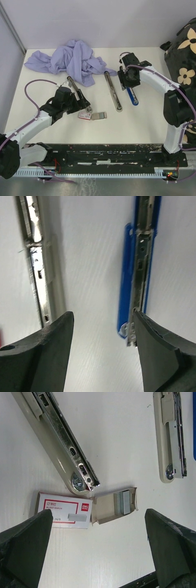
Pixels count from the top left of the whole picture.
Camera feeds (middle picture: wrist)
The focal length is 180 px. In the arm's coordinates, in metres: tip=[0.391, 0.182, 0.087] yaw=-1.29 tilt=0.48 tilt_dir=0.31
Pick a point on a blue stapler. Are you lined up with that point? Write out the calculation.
Blue stapler: at (139, 269)
Going straight down, the gripper lands at: (104, 283)
Error right in the image ≈ 0.036 m
Error up in the image ≈ 0.027 m
Image right, in the arm's axes = (cos(yaw), sin(yaw)) = (cos(-1.29), sin(-1.29)) = (0.277, -0.961)
Image up, in the arm's axes = (-sin(yaw), cos(yaw)) = (0.961, 0.277)
Move = error right × image right + error up × image up = 0.036 × (0.277, -0.961) + 0.027 × (0.961, 0.277) = (0.036, -0.027) m
Target = tip + move = (0.391, 0.182) + (0.036, -0.027) = (0.427, 0.155) m
Distance to move = √(0.036² + (-0.027)²) = 0.045 m
Lined up (within 0.02 m)? 0.045 ≥ 0.02, so no
